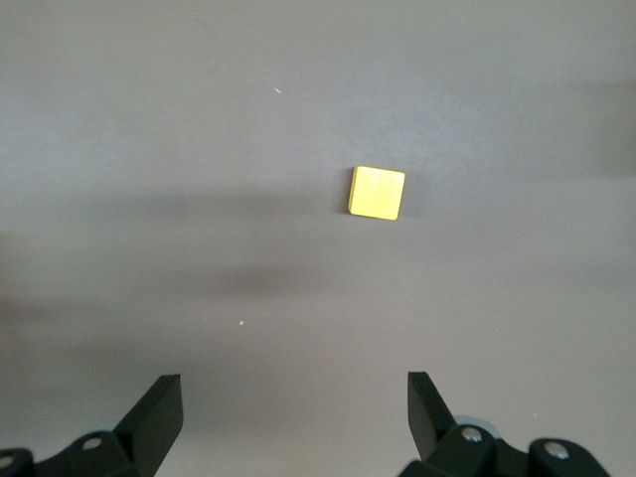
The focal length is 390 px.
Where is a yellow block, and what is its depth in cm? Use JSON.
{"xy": [376, 188], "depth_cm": 39.3}
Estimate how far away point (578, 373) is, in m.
0.474
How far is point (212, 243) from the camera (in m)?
0.454
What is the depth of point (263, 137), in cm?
42.9
